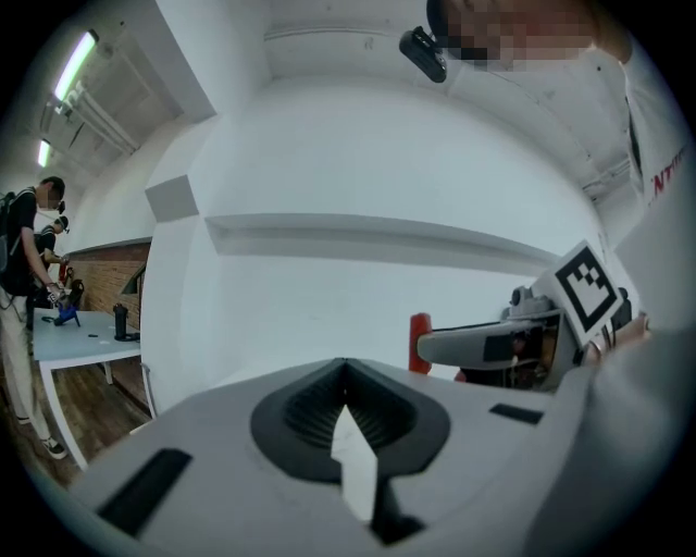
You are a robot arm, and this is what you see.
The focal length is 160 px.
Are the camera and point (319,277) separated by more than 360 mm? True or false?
True.

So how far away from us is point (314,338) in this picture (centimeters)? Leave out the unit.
71.9

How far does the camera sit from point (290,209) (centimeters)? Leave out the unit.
64.6

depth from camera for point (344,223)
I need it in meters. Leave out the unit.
0.735

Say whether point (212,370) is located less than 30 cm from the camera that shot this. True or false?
False.

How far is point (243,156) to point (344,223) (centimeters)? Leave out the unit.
71.6

